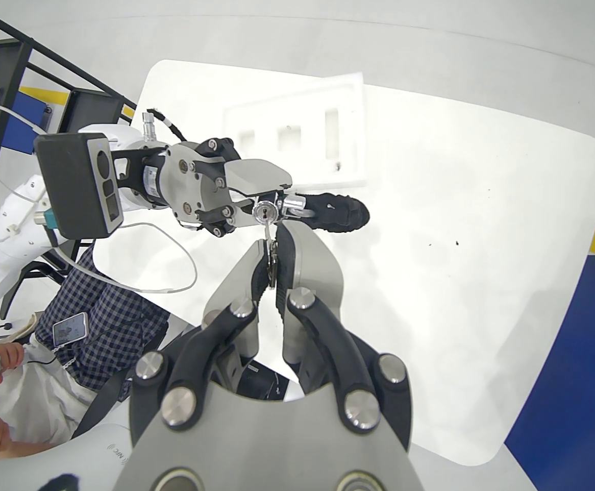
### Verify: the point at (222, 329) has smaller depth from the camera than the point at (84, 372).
Yes.

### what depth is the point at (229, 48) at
1.25 m.

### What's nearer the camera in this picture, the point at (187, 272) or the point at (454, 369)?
The point at (454, 369).

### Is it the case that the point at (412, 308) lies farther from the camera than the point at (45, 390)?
No.

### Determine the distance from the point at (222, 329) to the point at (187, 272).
0.53 m.

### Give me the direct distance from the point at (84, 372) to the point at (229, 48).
1.59 m.

